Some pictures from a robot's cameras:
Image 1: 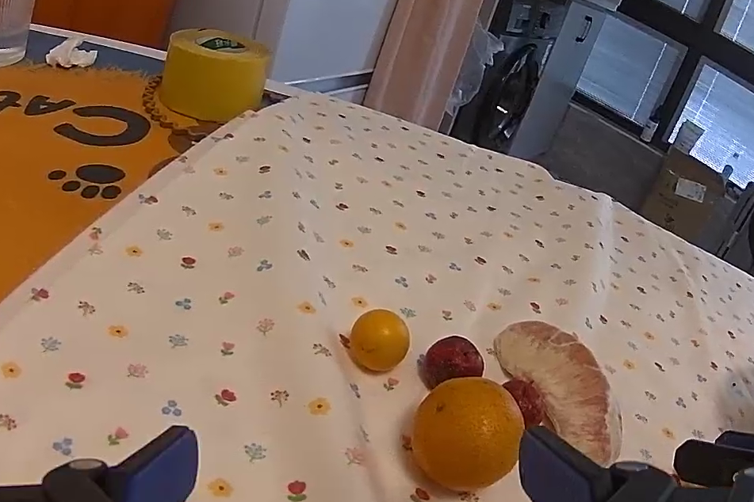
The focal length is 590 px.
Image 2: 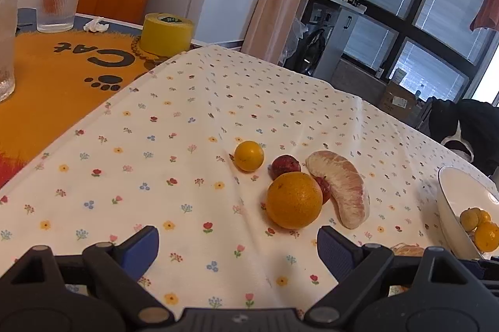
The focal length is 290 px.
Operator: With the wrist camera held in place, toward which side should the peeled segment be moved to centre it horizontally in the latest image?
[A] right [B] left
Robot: [B]
